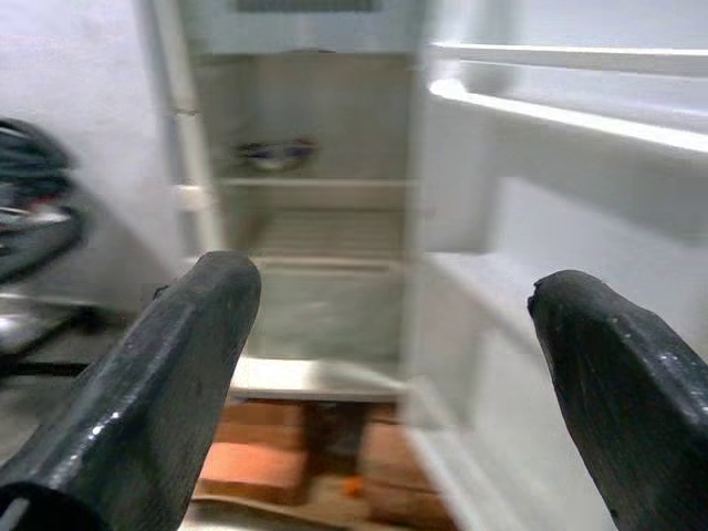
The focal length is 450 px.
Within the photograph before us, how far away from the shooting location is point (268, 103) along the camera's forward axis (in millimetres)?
942

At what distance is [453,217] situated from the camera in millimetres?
534

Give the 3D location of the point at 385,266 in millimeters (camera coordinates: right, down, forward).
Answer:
(64, 13, 827)

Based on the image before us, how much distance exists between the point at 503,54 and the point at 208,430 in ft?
1.434

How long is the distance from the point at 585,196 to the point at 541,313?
35.9cm

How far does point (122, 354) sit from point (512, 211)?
50.1 cm

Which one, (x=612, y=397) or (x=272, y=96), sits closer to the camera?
(x=612, y=397)

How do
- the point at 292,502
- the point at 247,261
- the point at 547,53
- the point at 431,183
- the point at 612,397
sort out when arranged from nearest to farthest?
the point at 612,397, the point at 247,261, the point at 547,53, the point at 431,183, the point at 292,502

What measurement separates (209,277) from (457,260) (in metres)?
0.487

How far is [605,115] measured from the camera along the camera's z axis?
323 mm

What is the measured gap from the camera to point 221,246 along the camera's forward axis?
784 millimetres

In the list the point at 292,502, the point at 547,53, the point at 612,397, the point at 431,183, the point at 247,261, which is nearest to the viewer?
the point at 612,397

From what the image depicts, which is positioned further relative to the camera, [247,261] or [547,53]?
[547,53]

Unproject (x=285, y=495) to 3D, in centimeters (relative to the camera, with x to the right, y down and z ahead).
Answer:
(-12.9, 46.9, 87.3)

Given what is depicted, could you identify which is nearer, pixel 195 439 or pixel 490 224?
pixel 195 439

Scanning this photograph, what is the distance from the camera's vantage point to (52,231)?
98.6 cm

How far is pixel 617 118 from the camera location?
12.37 inches

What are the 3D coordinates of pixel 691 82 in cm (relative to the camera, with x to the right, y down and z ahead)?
(21.0, -10.8, 26.9)

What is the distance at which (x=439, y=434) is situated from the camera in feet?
2.089

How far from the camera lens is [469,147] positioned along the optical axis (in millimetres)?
497

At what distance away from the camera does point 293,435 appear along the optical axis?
3.017 ft

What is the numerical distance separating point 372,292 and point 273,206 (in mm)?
330

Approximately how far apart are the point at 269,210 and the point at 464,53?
2.075 feet
